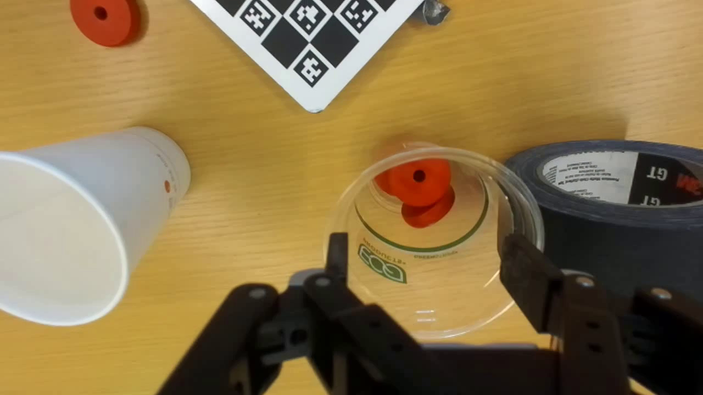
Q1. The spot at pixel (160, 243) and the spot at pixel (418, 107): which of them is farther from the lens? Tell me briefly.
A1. The spot at pixel (160, 243) is the more distant one.

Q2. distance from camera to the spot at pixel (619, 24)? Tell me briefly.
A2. The spot at pixel (619, 24) sits about 23.3 cm away.

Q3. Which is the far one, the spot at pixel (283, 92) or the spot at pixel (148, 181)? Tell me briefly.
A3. Looks like the spot at pixel (283, 92).

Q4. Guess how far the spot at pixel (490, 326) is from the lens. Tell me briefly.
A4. That's 32.7 cm.

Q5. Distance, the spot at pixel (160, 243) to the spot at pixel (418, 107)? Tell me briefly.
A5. ~21.6 cm

